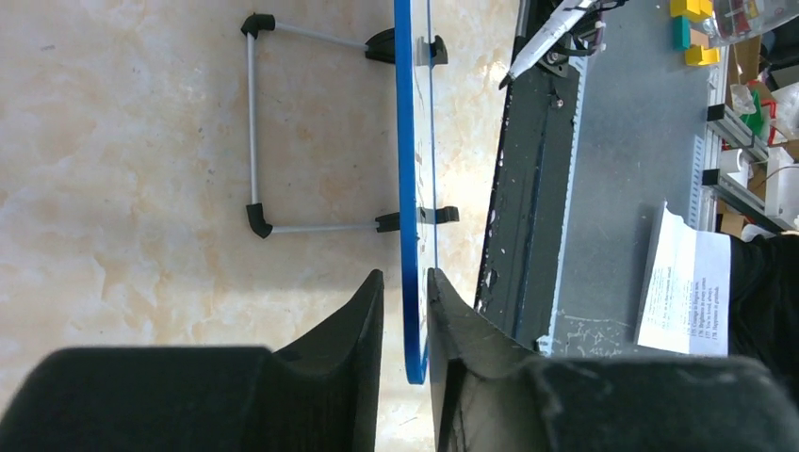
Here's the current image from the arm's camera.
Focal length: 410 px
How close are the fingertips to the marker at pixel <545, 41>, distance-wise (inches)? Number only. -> 4.7
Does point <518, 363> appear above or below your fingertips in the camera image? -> below
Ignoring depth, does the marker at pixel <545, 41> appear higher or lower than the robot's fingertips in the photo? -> higher
